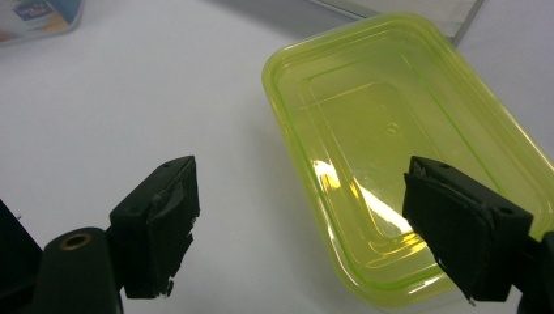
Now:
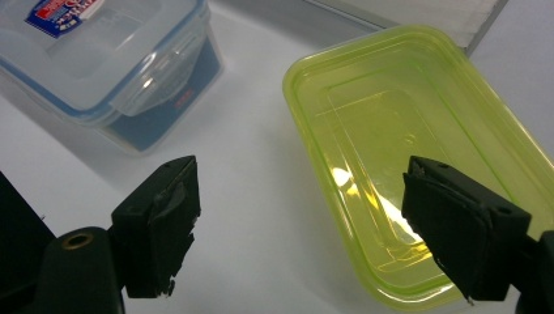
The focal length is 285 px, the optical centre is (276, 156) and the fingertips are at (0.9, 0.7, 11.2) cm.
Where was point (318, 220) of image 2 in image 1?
[299, 215]
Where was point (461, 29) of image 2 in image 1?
[448, 18]
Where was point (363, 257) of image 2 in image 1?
[345, 252]
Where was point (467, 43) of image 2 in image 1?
[454, 33]
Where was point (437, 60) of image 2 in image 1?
[422, 50]
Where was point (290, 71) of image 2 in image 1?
[270, 61]
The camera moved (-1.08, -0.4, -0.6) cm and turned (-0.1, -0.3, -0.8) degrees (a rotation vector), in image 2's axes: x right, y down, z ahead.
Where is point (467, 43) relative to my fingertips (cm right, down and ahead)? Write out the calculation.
Same point in image 1: (454, 33)
Lens distortion: small
With the camera's turn undone = (454, 33) rotated by (0.1, 0.3, 0.8) degrees = (458, 35)
Parallax in x = 458 - 467 = -9 px, too small to triangulate
Estimated depth ≈ 21.8 cm
Right of the camera = (x - centre x) * depth / focal length = (467 - 276) * 21.8 / 285 = 14.6 cm
Down from the camera = (y - centre y) * depth / focal length = (43 - 156) * 21.8 / 285 = -8.6 cm
From the fingertips = (right, down, depth) - fingertips = (14.6, -8.6, 21.8) - (0.9, 0.7, 11.2) = (13.7, -9.3, 10.6) cm
Between the fingers? no
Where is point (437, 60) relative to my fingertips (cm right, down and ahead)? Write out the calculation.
Same point in image 1: (422, 50)
Lens distortion: small
With the camera's turn undone = (422, 50) rotated by (0.1, 0.3, 0.8) degrees = (425, 51)
Parallax in x = 425 - 437 = -12 px
Pixels from centre = 425 - 276 = 149 px
Depth = (focal length * move right - pixels from centre * move ahead) / parallax = (285 * (-1.08) - 149 * (-0.6)) / (-12) = (-307.8 - (-89.4)) / (-12) = -218.4 / (-12) = 18.2 cm
Right of the camera = (x - centre x) * depth / focal length = (437 - 276) * 18.2 / 285 = 10.3 cm
Down from the camera = (y - centre y) * depth / focal length = (60 - 156) * 18.2 / 285 = -6.1 cm
From the fingertips = (right, down, depth) - fingertips = (10.3, -6.1, 18.2) - (0.9, 0.7, 11.2) = (9.4, -6.8, 7.0) cm
Between the fingers? no
